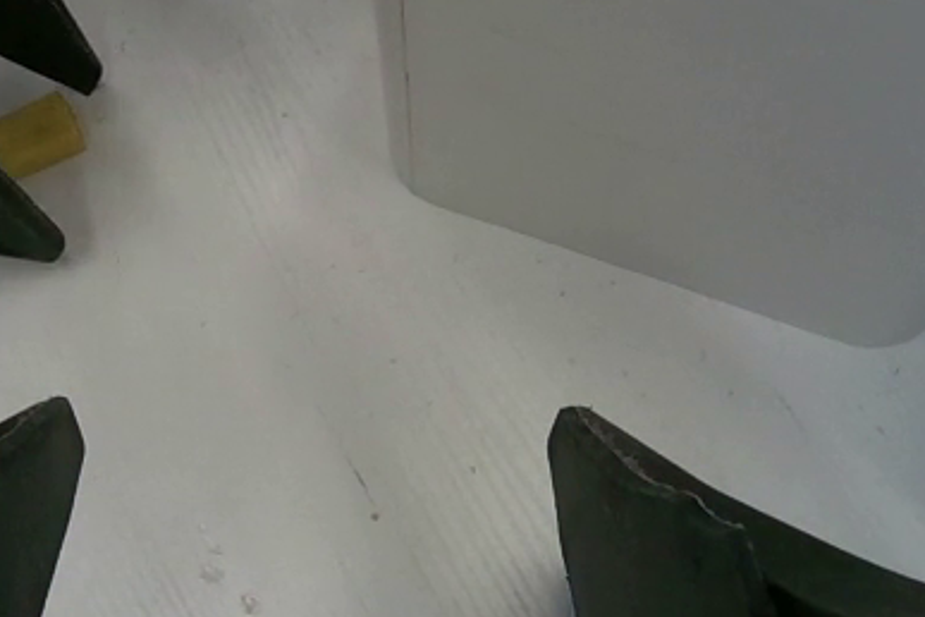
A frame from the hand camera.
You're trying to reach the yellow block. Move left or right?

left

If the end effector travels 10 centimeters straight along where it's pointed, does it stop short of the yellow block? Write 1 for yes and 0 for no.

1

